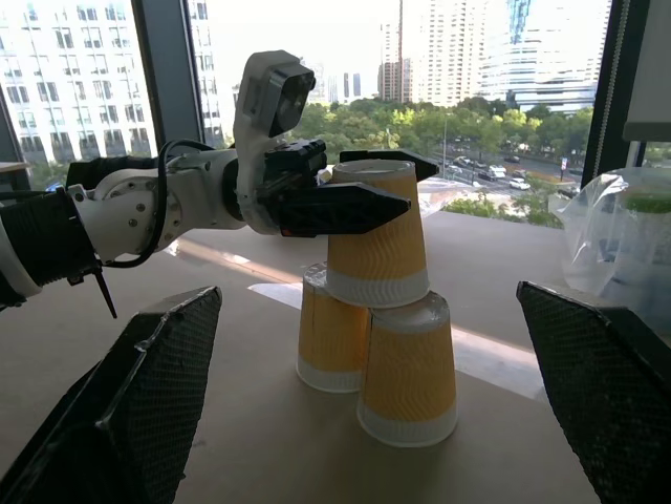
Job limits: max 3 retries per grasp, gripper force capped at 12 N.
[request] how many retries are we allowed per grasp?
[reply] 3 retries
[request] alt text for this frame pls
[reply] A white and black robot arm grips a paper cup resting on two others on a table by a large window.
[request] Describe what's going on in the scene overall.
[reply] A robot arm reaching in from the left has its black gripper around the top one of three stacked paper cups on a table. Dark gripper fingers frame the view on both sides, and a clear plastic bag sits at the right. Behind the table, big windows look out on trees, parked cars and tall buildings.
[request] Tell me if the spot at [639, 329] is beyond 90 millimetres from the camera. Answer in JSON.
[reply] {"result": false}
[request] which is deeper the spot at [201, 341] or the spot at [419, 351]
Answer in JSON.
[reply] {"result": "spot at [419, 351]"}
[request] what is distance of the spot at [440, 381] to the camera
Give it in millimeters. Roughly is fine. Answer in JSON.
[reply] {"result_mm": 262}
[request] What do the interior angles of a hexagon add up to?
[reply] The interior angles of a hexagon add up to 720 degrees.
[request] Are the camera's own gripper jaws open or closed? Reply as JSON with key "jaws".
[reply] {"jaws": "open"}
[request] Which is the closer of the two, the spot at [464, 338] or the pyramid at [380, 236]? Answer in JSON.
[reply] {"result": "pyramid at [380, 236]"}
